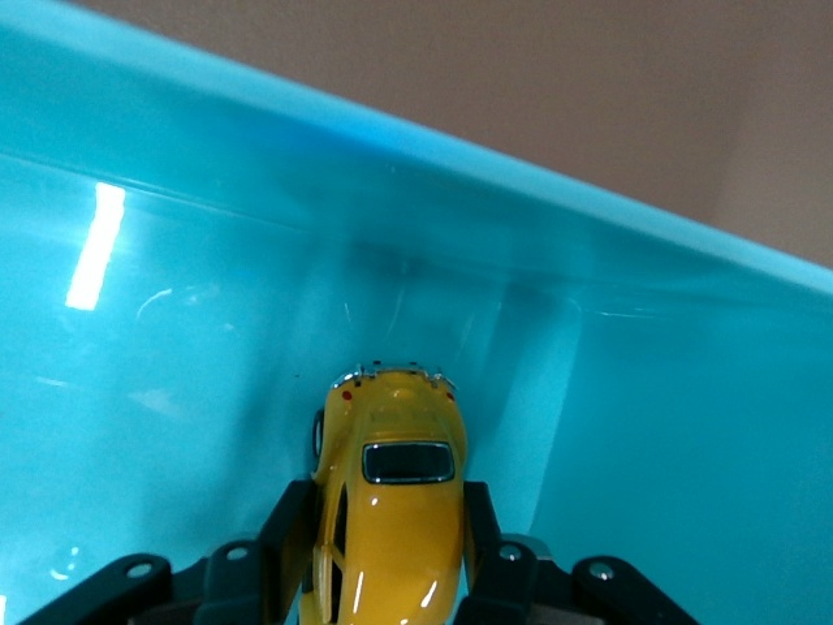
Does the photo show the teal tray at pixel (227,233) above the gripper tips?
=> yes
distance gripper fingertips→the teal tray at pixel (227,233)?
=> around 10.0 cm
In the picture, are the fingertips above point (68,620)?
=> yes
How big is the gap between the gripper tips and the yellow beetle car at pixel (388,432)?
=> around 4.0 cm
